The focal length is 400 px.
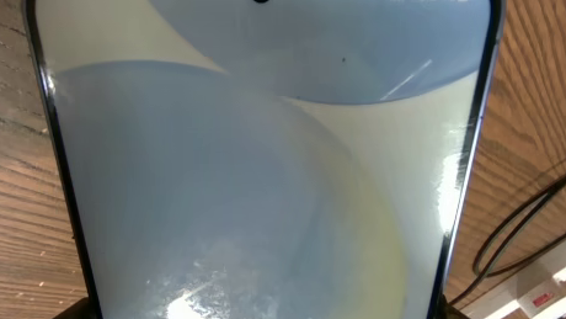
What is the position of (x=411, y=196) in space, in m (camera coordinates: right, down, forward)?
(0.023, 0.007, 0.072)

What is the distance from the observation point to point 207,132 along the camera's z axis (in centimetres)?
6.9

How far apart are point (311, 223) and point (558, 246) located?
1.657ft

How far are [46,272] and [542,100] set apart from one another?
10.63 inches

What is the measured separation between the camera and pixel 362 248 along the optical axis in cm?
7.7

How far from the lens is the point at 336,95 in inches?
2.60

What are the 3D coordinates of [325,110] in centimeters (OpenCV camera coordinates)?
(0.7, -0.8, 6.7)

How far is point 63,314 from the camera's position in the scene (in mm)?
77

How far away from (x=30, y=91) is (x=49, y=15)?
0.217 ft

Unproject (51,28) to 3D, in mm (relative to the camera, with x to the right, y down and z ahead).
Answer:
(-36, -20, 62)

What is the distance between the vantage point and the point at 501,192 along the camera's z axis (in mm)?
297

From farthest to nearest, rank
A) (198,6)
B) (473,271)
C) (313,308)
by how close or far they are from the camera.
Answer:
(473,271)
(313,308)
(198,6)

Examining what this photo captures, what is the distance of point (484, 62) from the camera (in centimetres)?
6.4

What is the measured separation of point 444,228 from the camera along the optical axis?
0.075 meters

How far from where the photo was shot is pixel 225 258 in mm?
77

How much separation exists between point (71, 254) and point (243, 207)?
0.130 m

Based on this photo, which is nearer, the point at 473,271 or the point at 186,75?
the point at 186,75

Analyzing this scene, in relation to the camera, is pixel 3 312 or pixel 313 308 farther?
pixel 3 312

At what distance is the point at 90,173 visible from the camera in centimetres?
7.1

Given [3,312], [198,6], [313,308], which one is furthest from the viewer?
[3,312]

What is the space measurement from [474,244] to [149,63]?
0.356 metres

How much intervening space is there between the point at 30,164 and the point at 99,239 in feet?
0.249

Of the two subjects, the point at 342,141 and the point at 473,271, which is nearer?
the point at 342,141
